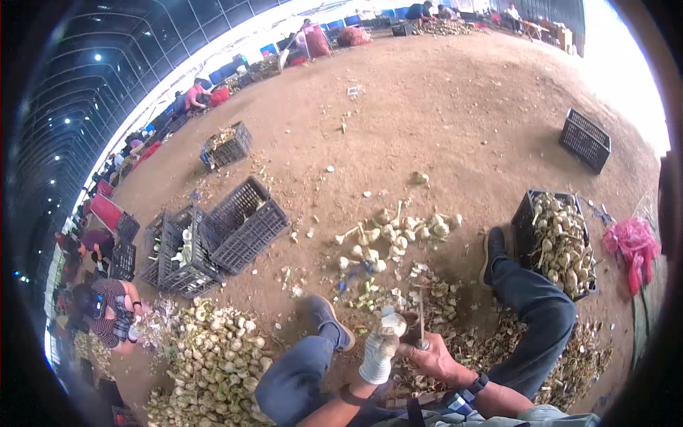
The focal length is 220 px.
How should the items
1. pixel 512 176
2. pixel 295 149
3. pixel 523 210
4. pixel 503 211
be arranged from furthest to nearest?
pixel 295 149 > pixel 512 176 > pixel 503 211 > pixel 523 210

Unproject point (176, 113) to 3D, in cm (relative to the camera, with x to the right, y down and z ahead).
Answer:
(-495.8, -273.0, 462.5)

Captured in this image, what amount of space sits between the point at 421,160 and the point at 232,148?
1.52 m

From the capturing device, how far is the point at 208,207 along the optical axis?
1474 mm

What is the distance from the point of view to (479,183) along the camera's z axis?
3.306 feet

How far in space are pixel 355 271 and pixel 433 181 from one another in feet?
2.08

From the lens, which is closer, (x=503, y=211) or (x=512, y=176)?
(x=503, y=211)

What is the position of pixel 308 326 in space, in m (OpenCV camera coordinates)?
(-0.147, 0.498, 0.795)

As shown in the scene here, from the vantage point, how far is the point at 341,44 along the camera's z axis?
3.65 meters

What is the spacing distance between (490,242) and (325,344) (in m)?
0.73

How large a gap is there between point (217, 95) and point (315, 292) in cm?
470.7

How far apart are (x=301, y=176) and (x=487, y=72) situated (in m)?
2.31

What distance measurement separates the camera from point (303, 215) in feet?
3.90

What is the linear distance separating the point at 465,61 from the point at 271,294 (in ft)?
10.07

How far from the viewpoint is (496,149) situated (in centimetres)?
111.5

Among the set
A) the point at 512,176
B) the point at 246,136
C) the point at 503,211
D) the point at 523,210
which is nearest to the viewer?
the point at 523,210

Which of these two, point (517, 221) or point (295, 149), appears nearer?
point (517, 221)

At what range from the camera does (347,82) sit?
2128 mm

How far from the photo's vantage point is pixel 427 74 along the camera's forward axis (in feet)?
6.24

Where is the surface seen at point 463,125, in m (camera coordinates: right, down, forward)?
(0.851, -0.573, 1.315)

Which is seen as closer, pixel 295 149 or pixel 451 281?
pixel 451 281

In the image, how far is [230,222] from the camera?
1189 mm

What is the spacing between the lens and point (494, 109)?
1334 mm
